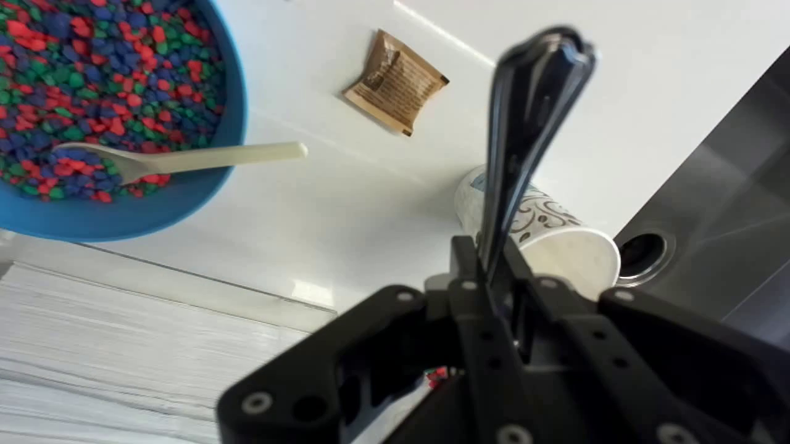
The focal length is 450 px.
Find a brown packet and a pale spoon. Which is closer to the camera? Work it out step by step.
Brown packet: pixel (395, 83), depth ≈ 30.0 cm
Pale spoon: pixel (228, 157), depth ≈ 23.9 cm
Depths: 23.9 < 30.0
Answer: pale spoon
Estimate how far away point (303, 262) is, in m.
0.379
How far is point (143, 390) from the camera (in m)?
0.293
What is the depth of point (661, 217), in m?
0.809
